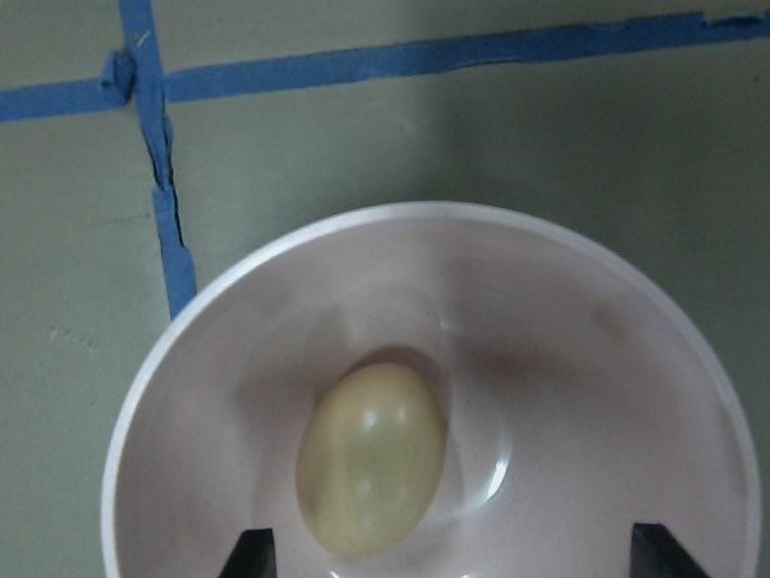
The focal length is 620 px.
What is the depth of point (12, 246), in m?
0.200
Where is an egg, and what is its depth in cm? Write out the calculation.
Position in the image: (372, 449)
Edges: (339, 554), (402, 367)
Apparent span = √((402 − 339)² + (554 − 367)²) = 197 px
Actual span ≈ 5.8 cm
Distance from the camera = focal length × actual span ÷ apparent span = 620 × 5.8 ÷ 197 = 18.3 cm
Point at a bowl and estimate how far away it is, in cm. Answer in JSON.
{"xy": [592, 408], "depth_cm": 18.5}
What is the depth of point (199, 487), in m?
0.166
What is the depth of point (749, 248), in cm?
20.5
